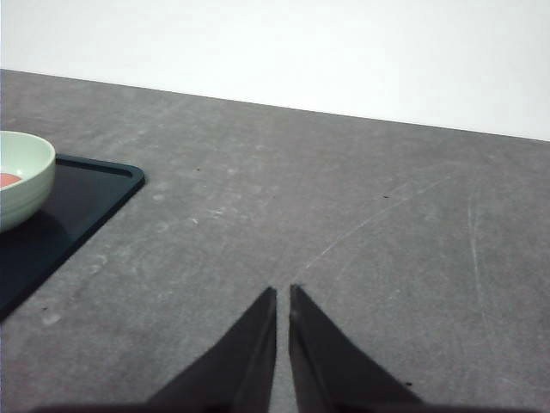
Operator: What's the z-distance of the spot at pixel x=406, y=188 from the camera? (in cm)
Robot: approximately 48.1 cm
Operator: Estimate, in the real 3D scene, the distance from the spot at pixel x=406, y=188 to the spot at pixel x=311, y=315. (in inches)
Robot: approximately 16.1 in
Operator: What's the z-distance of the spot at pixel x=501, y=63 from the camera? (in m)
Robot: approximately 0.630 m
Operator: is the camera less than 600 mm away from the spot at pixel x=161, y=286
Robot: yep
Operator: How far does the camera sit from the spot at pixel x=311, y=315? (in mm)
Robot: approximately 102 mm
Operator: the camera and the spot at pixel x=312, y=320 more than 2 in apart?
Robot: yep
